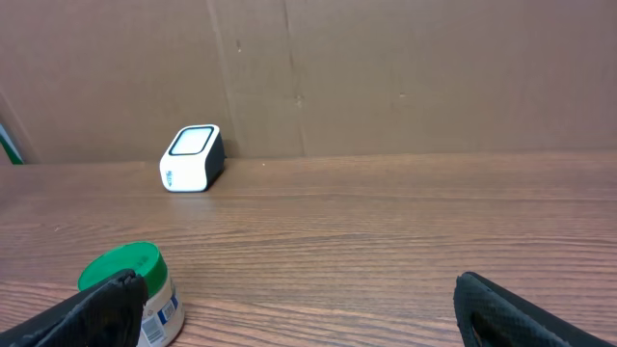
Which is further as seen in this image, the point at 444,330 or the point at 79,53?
the point at 79,53

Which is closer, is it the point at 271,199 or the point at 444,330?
the point at 444,330

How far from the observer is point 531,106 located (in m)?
0.527

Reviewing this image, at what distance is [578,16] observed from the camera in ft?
1.509

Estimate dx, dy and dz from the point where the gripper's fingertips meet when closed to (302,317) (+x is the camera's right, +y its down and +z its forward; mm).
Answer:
(-3, 105, 205)

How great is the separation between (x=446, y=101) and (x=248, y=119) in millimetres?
383

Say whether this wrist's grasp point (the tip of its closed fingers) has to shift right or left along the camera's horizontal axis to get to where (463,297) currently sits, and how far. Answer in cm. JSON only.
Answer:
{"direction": "right", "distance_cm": 4.6}

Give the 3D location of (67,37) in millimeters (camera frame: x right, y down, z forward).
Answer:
(-508, -289, 662)

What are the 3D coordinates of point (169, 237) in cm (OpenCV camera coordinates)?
(-19.6, 9.4, 44.8)

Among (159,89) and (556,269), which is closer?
(556,269)

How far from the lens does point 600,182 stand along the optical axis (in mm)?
445

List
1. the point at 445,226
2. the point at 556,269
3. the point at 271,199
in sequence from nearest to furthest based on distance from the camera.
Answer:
1. the point at 556,269
2. the point at 445,226
3. the point at 271,199

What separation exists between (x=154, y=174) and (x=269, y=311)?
0.475 meters

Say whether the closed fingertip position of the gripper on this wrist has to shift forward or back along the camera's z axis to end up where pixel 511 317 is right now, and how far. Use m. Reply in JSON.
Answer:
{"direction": "back", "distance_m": 0.025}

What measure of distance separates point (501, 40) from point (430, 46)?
10.7 cm

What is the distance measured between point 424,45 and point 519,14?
139 millimetres

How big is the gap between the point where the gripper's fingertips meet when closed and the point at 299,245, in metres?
0.309

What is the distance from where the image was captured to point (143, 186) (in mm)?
620

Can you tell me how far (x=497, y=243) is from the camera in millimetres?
358

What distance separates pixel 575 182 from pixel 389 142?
0.287 metres

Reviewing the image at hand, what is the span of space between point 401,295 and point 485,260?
0.107m

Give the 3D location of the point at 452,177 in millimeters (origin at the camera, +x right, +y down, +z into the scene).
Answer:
(238, 9, 504)

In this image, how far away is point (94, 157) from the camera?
80.0 centimetres

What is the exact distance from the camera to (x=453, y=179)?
501 millimetres

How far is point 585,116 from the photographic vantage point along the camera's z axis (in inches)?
20.31

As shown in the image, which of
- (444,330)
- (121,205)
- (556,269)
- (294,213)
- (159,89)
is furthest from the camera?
(159,89)

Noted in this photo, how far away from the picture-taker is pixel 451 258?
0.346 metres
